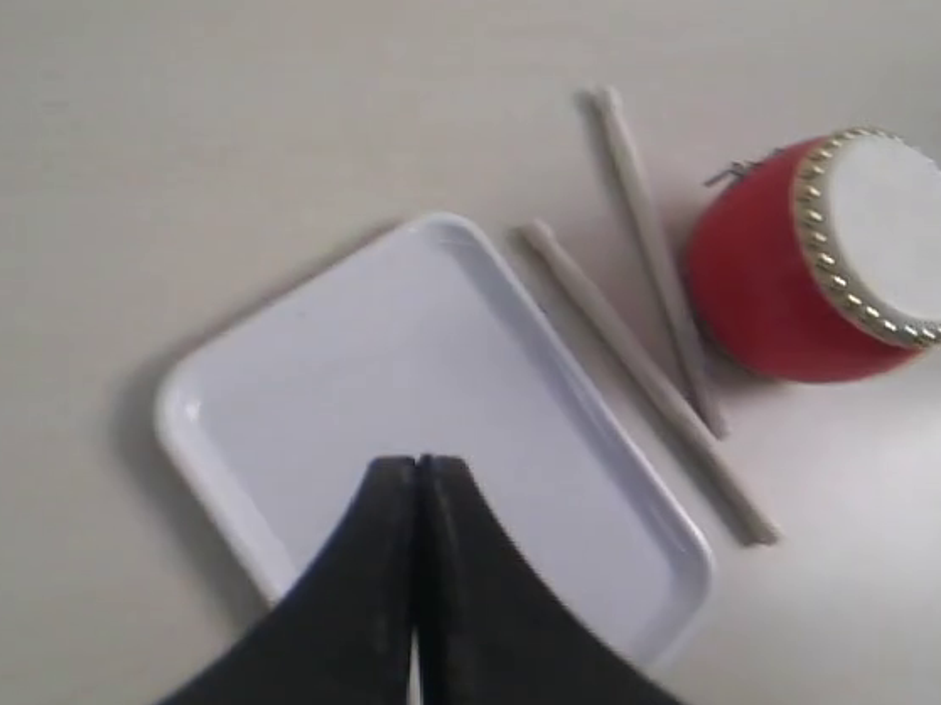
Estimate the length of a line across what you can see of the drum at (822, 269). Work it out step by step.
Real size ≈ 12.8 cm
Endpoints: (822, 137), (822, 380)
Apparent size = 380 − 137 = 243 px
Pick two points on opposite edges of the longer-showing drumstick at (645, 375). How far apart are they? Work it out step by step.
Real size ≈ 21.9 cm
Endpoints: (535, 221), (765, 544)
Apparent size = √((765 − 535)² + (544 − 221)²) = 397 px
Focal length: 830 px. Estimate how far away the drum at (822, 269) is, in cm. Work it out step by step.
Depth = focal length × real size / apparent size = 830 × 12.8 / 243 = 43.7 cm
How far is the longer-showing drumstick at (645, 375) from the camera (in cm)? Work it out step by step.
Depth = focal length × real size / apparent size = 830 × 21.9 / 397 = 45.8 cm
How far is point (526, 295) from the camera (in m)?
0.447
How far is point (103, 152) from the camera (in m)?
0.402
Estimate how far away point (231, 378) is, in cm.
38.7
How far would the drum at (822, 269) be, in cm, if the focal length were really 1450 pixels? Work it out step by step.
Depth = focal length × real size / apparent size = 1450 × 12.8 / 243 = 76.4 cm
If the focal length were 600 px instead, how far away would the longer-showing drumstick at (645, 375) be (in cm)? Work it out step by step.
Depth = focal length × real size / apparent size = 600 × 21.9 / 397 = 33.1 cm
